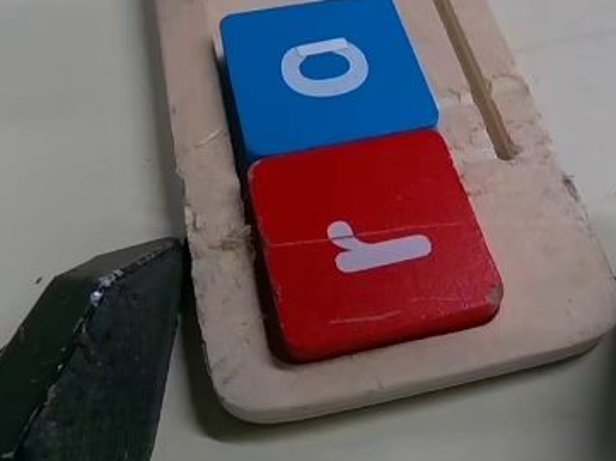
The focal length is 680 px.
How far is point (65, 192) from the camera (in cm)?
10.8
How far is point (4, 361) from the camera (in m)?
0.065
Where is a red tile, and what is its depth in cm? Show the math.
Location: (371, 238)
Edges: (267, 264), (476, 219)
Size in the image = sqrt((476 - 267)^2 + (264 - 219)^2) = 214 px
Actual size ≈ 3.0 cm
Distance from the camera = focal length * actual size / size in the image = 680 * 3.0 / 214 = 9.5 cm
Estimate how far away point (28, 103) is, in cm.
11.6
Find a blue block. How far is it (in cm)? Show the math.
Location: (326, 74)
Edges: (232, 89), (415, 55)
Size in the image = sqrt((415 - 232)^2 + (89 - 55)^2) = 186 px
Actual size ≈ 3.0 cm
Distance from the camera = focal length * actual size / size in the image = 680 * 3.0 / 186 = 11.0 cm
